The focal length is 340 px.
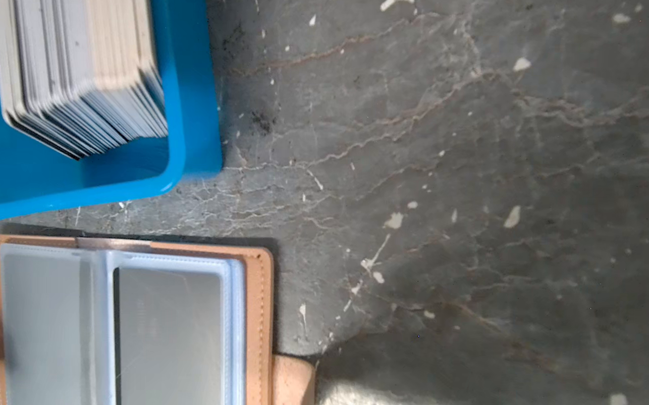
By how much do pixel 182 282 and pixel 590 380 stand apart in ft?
0.488

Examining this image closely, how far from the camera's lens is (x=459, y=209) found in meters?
0.120

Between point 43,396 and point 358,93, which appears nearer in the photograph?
point 358,93

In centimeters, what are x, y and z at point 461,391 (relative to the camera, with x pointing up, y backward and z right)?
(-6.3, -11.6, 4.8)

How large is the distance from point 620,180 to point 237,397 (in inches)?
5.85

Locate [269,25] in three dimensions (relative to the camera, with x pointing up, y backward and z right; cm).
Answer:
(6.4, -13.9, -2.2)

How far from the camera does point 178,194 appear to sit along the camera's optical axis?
147 mm

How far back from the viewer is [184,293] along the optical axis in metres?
0.136

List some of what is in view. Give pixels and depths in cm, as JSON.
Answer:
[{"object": "strap", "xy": [292, 378], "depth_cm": 12.8}]

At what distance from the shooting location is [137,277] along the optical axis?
0.462 ft

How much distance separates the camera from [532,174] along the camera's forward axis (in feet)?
0.378

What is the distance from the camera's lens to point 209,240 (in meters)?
0.143

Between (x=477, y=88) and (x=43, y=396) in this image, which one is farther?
(x=43, y=396)

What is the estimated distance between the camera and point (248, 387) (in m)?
0.127

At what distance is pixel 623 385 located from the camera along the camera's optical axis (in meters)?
0.106

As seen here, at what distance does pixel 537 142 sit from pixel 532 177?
0.034ft

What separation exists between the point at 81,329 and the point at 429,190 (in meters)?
0.162

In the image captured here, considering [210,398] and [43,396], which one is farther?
[43,396]
